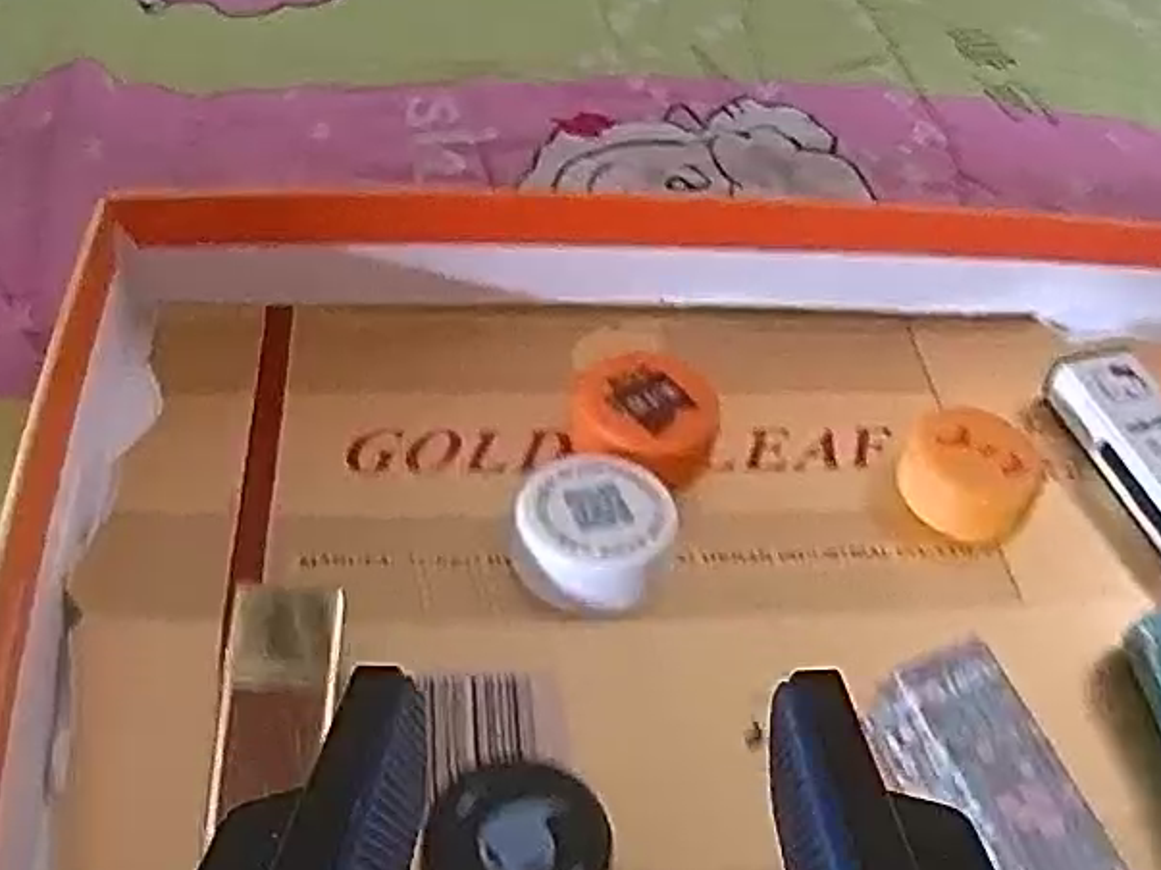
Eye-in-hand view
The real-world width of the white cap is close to 2.9 centimetres.
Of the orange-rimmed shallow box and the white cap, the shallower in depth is the white cap.
